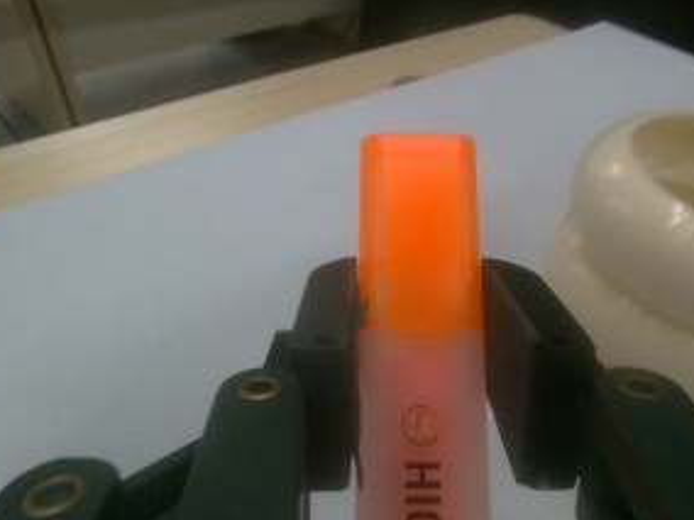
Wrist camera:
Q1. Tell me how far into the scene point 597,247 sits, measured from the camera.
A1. It's roughly 170 millimetres from the lens.

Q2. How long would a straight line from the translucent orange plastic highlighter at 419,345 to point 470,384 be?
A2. About 11 millimetres, straight-line.

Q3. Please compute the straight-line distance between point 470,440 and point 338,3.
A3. About 1854 millimetres.

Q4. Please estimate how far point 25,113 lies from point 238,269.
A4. 1590 millimetres

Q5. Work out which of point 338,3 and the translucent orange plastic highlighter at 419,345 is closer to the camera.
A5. That would be the translucent orange plastic highlighter at 419,345.

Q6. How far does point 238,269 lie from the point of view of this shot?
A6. About 260 millimetres.

